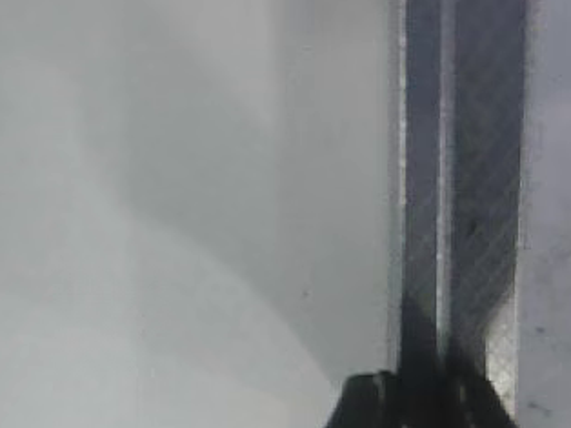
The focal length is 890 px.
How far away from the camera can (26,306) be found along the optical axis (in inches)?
5.35

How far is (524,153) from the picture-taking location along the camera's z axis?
4.62 inches

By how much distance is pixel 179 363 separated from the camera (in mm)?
137

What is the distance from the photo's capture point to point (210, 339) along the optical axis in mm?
136

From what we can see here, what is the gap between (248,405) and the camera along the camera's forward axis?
0.453ft

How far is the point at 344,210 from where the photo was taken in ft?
0.424

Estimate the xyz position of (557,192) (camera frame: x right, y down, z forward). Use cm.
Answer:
(3.9, -0.3, 12.5)

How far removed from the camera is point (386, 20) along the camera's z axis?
11.7cm

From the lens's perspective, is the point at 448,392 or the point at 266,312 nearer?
the point at 448,392

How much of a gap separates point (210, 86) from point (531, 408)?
6.8 centimetres

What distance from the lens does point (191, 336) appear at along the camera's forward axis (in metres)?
0.136

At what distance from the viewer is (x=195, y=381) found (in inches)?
5.42

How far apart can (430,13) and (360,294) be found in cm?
4.3

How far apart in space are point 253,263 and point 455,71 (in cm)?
4.1

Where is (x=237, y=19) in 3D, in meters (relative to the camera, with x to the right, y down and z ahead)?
(-0.006, -0.026, 0.123)

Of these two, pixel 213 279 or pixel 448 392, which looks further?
pixel 213 279

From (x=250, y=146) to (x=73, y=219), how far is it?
0.027m

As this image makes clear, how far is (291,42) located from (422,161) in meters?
0.025

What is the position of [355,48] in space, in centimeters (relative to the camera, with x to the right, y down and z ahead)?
(0.9, -2.2, 12.0)
